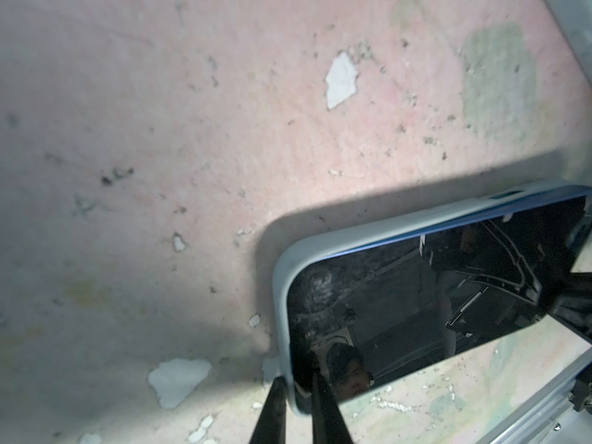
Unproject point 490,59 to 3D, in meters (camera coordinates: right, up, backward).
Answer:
(0.064, 0.049, -0.086)

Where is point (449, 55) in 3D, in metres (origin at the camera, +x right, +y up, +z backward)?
(0.047, 0.047, -0.080)

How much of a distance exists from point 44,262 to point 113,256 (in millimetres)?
13

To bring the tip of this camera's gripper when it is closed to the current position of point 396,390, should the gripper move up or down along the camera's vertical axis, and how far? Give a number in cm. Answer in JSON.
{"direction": "down", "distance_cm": 2.9}

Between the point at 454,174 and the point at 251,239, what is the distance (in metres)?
0.080

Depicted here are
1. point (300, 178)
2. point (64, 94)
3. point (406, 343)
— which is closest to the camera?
point (64, 94)

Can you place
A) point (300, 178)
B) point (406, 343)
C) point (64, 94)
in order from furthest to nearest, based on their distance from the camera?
point (406, 343)
point (300, 178)
point (64, 94)

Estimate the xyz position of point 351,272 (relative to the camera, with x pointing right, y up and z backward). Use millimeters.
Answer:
(19, -17, -84)

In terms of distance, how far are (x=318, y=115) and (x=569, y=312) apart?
0.486 feet

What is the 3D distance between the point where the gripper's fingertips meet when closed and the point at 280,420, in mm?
22

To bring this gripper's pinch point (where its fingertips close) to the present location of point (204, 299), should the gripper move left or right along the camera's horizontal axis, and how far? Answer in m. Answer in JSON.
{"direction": "left", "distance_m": 0.028}

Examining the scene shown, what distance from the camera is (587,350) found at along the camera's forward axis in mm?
237

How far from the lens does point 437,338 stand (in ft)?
0.357

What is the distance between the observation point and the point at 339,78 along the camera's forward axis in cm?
7.0

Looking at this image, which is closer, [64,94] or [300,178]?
[64,94]

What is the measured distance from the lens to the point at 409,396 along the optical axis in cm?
13.8

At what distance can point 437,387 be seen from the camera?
148 millimetres

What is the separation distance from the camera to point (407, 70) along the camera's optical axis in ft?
0.250

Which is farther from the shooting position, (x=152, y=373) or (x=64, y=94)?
(x=152, y=373)

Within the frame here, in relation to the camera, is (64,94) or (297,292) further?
(297,292)

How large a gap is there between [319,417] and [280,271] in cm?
4.1

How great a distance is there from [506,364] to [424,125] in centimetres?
19.5

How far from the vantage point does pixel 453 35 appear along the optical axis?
78 millimetres

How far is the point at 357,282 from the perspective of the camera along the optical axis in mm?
86

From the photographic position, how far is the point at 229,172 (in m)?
0.066

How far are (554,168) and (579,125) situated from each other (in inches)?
0.72

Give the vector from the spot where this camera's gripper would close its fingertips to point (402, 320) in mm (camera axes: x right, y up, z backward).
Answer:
(44, 20, -10)
